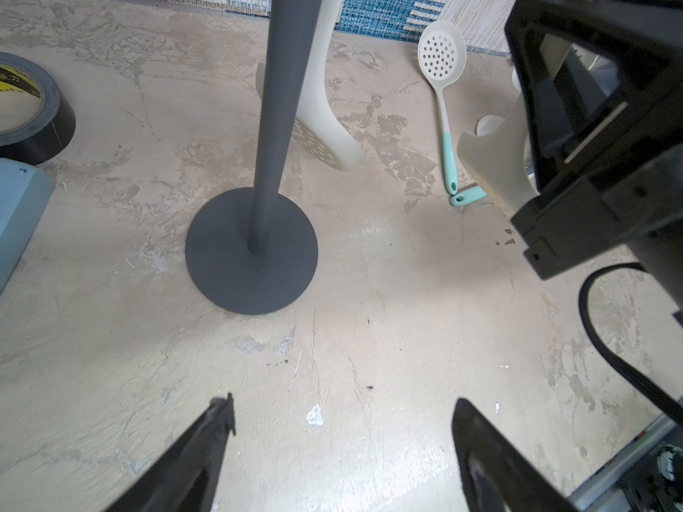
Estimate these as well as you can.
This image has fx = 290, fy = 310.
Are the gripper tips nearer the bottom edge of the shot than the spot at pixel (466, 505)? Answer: no
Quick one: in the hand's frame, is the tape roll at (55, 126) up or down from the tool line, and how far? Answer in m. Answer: up 0.062 m
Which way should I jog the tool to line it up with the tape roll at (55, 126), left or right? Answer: left
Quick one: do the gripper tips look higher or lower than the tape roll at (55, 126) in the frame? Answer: lower
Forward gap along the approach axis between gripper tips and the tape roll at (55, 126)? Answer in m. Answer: ~0.224 m
